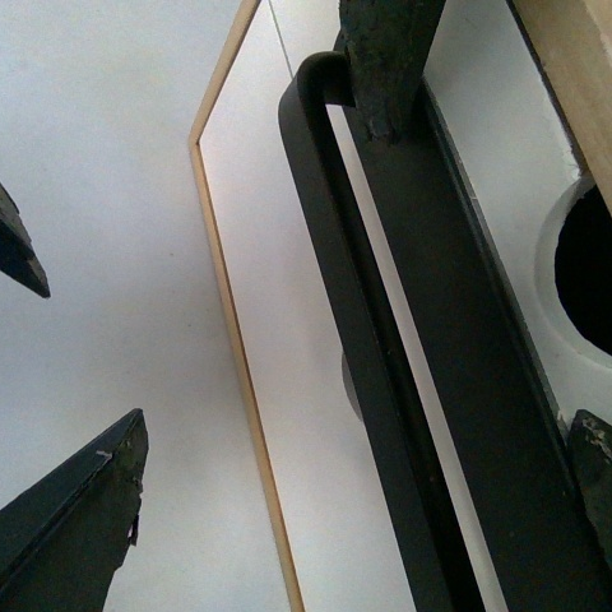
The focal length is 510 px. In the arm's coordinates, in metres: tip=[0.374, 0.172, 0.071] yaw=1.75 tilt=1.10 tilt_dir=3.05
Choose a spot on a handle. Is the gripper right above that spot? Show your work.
Handle: pixel (344, 320)
Spot straight below the gripper: (154, 513)
Offset right in the picture ≈ 0.000 m
Offset up in the picture ≈ 0.024 m
Picture right, in the arm's axes = (cos(yaw), sin(yaw)) = (cos(1.75), sin(1.75)) = (-0.178, 0.984)
Picture up, in the arm's axes = (-sin(yaw), cos(yaw)) = (-0.984, -0.178)
Move = offset right × picture right + offset up × picture up = 0.000 × (-0.178, 0.984) + 0.024 × (-0.984, -0.178) = (-0.024, -0.004) m
New position = tip + move = (0.374, 0.172) + (-0.024, -0.004) = (0.350, 0.168) m
Length of the move = √((-0.024)² + (-0.004)²) = 0.024 m
Lined up (within 0.02 m)? 0.024 ≥ 0.02, so no
